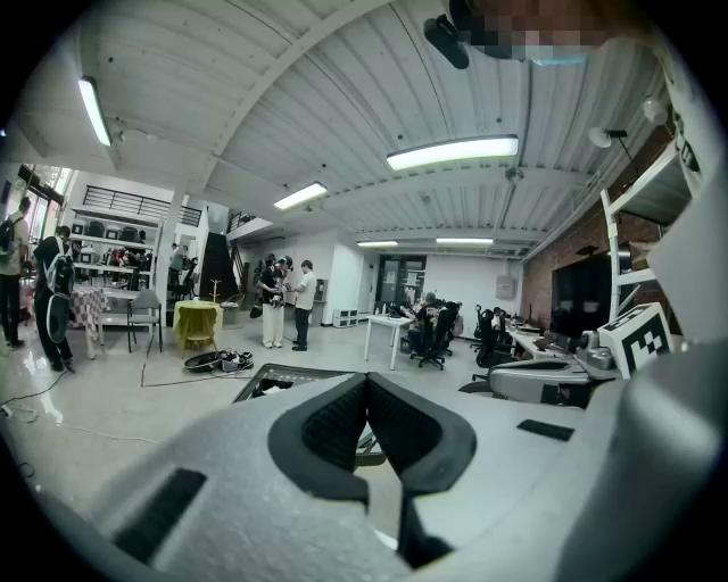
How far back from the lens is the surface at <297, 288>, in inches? 108.8 in
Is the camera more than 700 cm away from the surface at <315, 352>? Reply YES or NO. NO
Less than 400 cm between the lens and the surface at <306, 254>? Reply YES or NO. NO
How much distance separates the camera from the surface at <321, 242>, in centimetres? 487.0 cm
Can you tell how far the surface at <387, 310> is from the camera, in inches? 130.0 in
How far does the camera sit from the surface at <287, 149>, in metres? 1.800 m
